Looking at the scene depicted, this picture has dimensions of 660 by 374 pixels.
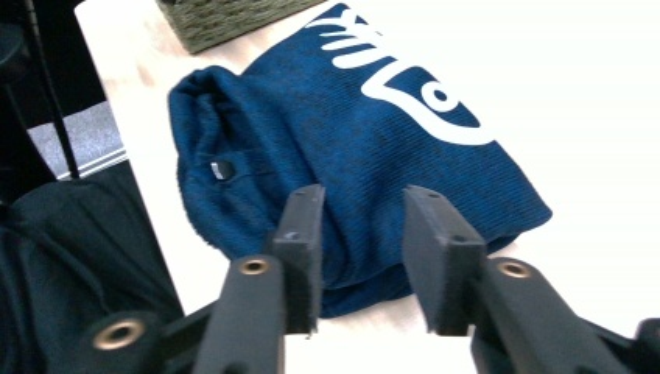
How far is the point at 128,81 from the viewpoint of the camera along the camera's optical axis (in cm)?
33.2

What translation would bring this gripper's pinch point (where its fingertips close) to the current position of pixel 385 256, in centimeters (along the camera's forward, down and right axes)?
(3.8, 2.4, 1.6)

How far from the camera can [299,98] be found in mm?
179

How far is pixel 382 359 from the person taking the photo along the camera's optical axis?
0.162 meters

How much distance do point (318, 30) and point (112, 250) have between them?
25.6 cm

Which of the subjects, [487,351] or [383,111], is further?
[383,111]

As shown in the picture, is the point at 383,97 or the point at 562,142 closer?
the point at 383,97

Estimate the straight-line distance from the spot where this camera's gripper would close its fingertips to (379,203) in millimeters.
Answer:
43

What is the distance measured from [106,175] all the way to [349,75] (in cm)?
29.9

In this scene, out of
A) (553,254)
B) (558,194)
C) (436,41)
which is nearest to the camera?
(553,254)

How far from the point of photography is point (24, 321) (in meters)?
0.236

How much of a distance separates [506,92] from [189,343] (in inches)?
10.70

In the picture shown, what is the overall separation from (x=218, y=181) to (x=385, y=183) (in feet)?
0.271

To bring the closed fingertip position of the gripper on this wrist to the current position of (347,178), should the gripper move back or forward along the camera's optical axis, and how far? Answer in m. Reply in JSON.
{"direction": "forward", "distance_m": 0.040}

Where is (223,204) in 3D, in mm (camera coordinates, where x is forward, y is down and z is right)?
(165, 9, -52)

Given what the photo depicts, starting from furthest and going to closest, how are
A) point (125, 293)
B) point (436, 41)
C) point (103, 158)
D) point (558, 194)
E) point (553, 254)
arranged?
point (103, 158), point (436, 41), point (125, 293), point (558, 194), point (553, 254)

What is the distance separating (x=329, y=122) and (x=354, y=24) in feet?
0.326

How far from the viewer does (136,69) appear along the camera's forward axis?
343 millimetres

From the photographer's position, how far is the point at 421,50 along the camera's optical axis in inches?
11.78

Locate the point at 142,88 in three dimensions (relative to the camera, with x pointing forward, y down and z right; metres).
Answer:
(0.321, -0.094, -0.179)

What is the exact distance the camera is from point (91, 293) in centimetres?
26.8

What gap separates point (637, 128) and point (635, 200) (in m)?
0.062

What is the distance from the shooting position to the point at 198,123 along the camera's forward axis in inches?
7.32

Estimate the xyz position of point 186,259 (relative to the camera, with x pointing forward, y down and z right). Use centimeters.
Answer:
(20.6, 4.4, -8.8)

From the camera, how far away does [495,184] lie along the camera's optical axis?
15.8cm

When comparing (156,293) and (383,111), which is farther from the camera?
(156,293)

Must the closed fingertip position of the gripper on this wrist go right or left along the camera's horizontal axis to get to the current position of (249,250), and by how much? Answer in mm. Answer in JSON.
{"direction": "left", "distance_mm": 44}
